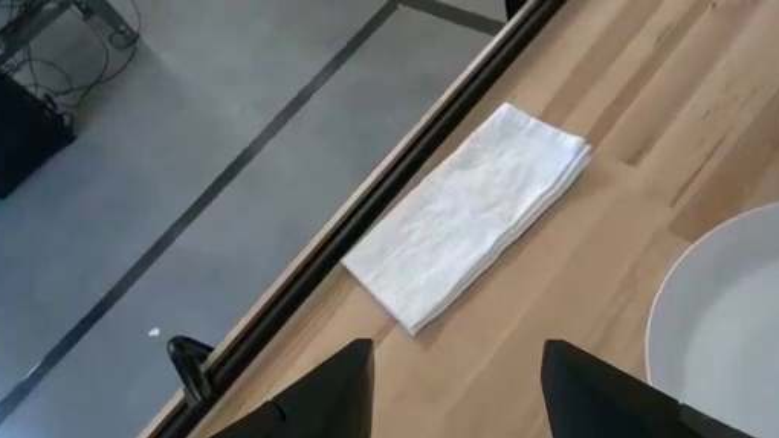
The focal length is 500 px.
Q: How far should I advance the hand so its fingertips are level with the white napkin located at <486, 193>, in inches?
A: Close to 14.9 in.
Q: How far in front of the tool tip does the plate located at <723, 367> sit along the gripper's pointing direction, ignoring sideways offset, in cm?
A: That'd be 22.0 cm.
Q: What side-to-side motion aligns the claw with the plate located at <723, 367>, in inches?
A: Around 8.2 in to the right.
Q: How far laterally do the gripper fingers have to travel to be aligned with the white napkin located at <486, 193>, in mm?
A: Maybe 48 mm to the right.
